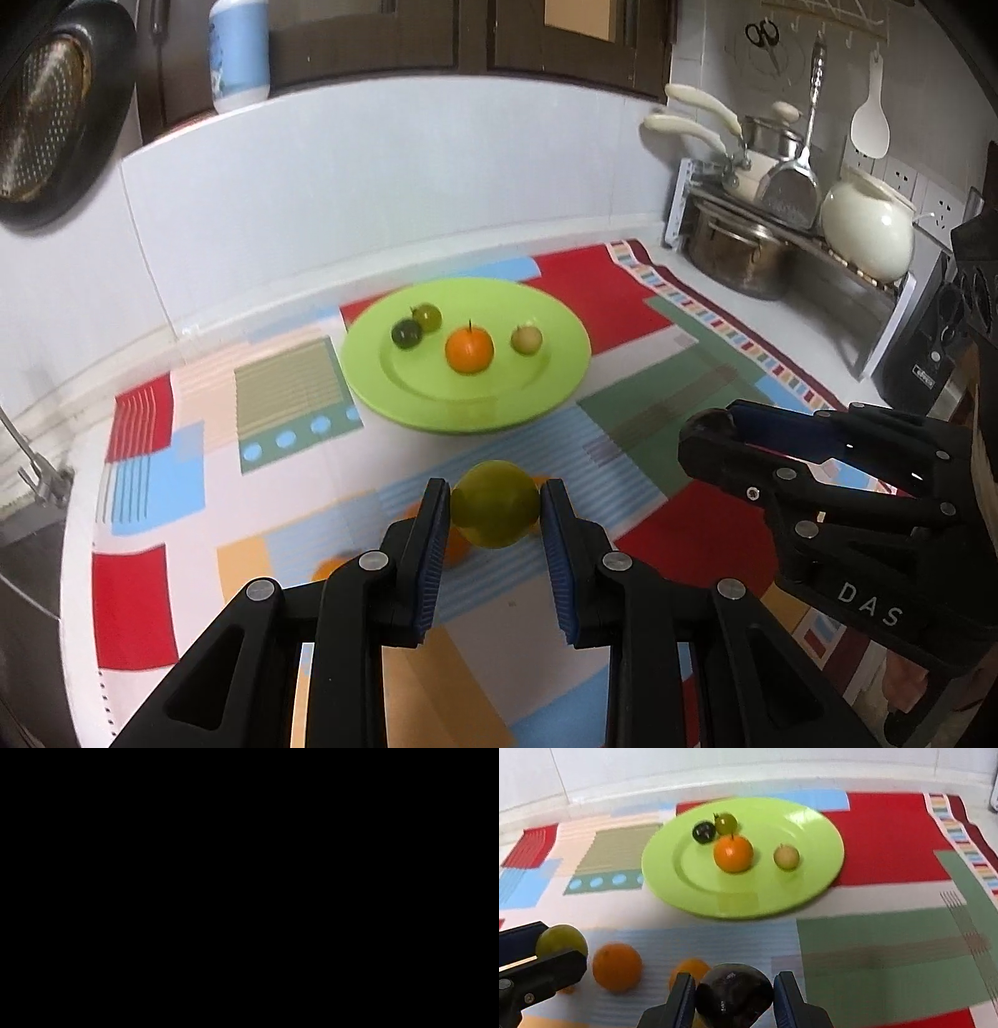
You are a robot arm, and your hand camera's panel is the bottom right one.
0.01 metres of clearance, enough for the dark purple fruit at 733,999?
No.

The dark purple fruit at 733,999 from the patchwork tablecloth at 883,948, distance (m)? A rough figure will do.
0.18

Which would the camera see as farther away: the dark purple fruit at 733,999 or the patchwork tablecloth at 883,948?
patchwork tablecloth

